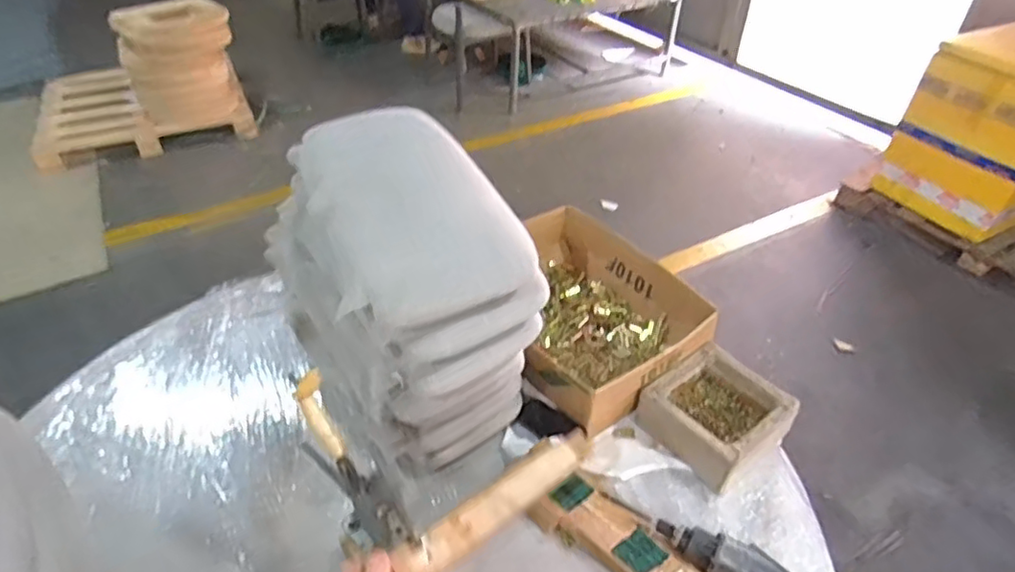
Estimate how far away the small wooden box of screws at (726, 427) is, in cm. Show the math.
Edges: (667, 371), (765, 457)
Real span ≈ 19.1 cm
Span in pixels = √((765 − 667)² + (457 − 371)²) = 130 px
Focal length ≈ 620 px
Distance = focal length × real span ÷ span in pixels = 620 × 19.1 ÷ 130 = 91.1 cm
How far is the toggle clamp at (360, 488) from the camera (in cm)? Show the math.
Edges: (305, 391), (392, 549)
Real span ≈ 18.2 cm
Span in pixels = √((392 − 305)² + (549 − 391)²) = 180 px
Distance = focal length × real span ÷ span in pixels = 620 × 18.2 ÷ 180 = 62.7 cm
